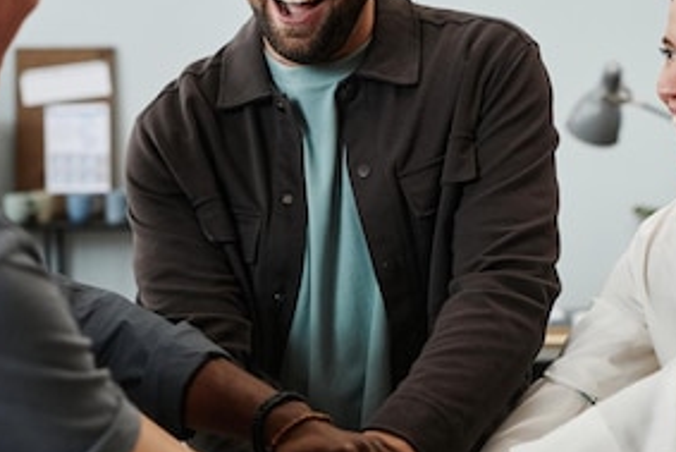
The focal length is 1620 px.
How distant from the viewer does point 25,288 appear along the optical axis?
3.43 feet

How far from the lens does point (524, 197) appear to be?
1.88m

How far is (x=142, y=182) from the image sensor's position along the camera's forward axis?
197cm

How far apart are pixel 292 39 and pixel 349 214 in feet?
0.70

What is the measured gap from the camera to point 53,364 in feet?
3.47

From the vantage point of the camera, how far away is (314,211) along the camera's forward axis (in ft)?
6.24

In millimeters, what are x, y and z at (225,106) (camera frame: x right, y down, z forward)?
(-133, -142, 1924)

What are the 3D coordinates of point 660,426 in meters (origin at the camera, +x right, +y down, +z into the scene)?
(0.34, 0.21, 1.69)

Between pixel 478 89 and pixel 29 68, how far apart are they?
4.43 meters

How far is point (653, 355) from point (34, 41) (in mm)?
4480

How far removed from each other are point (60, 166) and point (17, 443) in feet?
16.9

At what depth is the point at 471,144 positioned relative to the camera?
6.20 feet

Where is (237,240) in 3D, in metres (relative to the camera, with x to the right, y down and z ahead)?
(-0.12, 0.02, 1.93)

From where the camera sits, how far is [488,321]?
1797 mm

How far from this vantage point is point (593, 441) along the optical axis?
173 centimetres

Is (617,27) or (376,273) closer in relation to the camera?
(376,273)

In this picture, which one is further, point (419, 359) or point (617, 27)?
point (617, 27)

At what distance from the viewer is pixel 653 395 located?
1706 mm

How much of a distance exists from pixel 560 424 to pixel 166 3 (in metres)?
4.43

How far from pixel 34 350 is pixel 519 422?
96cm
